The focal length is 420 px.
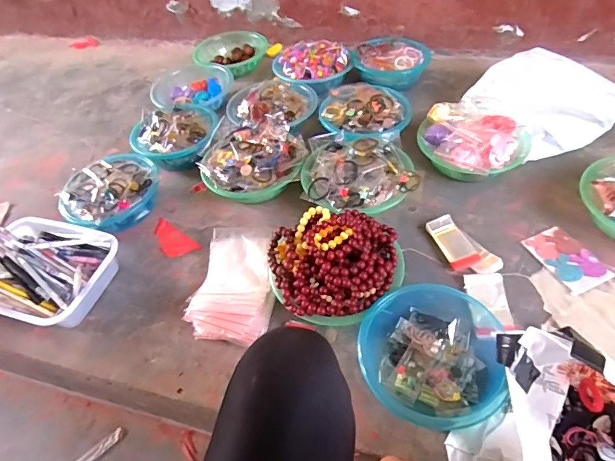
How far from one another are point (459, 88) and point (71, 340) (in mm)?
1162

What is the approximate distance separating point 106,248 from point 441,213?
70.0 centimetres

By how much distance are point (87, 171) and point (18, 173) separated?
331 millimetres

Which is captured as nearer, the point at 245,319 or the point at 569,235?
the point at 245,319

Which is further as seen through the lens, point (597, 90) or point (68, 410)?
point (597, 90)

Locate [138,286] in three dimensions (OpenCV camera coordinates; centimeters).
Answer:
(-35.1, 11.6, 87.6)

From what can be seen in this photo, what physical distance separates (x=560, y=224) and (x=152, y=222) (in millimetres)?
882

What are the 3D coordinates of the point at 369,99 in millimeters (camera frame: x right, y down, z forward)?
(151, -321, 1035)

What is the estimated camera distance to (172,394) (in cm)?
71.4

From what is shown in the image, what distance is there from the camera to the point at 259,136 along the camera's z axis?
0.976m

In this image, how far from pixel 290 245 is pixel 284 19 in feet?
3.214

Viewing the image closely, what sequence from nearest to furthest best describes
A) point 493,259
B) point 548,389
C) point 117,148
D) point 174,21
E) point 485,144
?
point 548,389, point 493,259, point 485,144, point 117,148, point 174,21

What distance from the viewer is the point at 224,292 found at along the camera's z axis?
80.8 cm

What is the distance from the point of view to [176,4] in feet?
4.701

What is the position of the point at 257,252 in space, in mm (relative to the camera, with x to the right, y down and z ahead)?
(-100, 43, 847)

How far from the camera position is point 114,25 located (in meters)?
1.549

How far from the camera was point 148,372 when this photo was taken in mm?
742

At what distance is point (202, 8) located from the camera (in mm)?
1434

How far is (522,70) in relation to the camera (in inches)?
43.12

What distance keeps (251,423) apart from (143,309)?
19.19 inches

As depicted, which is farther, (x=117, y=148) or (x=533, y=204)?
(x=117, y=148)

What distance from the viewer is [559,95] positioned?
1.065 m

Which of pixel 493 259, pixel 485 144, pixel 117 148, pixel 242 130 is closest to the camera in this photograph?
pixel 493 259
